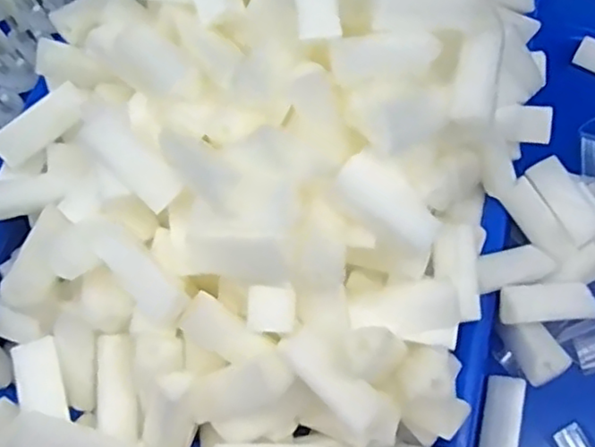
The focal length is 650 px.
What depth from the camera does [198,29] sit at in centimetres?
28.1

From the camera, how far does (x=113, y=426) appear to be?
0.27 m

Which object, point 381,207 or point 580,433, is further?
point 580,433

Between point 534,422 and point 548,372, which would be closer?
point 548,372

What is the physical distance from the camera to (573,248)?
0.33 m

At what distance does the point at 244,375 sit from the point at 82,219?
0.10m

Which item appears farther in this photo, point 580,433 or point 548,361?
point 580,433

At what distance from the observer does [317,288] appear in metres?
0.25

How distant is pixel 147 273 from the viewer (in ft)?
0.89

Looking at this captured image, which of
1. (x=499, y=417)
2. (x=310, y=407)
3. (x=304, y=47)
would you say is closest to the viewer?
(x=304, y=47)

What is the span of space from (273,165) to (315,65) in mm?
46

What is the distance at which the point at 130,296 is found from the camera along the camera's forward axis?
0.881ft

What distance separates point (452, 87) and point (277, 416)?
0.523 ft

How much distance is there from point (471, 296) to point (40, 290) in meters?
0.19

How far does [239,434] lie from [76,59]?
187mm

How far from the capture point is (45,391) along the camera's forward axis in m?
0.27

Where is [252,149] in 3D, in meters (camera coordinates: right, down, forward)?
(-0.017, -0.029, 0.251)

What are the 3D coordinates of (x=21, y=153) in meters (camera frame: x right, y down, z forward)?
(-0.125, -0.032, 0.299)

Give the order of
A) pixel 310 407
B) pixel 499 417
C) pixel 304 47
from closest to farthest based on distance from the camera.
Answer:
pixel 304 47 → pixel 310 407 → pixel 499 417

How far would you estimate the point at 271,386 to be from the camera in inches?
9.97

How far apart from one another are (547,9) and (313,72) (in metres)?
0.21

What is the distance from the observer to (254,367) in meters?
0.25

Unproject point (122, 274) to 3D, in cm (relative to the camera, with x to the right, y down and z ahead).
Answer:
(-7.1, 2.0, 27.0)
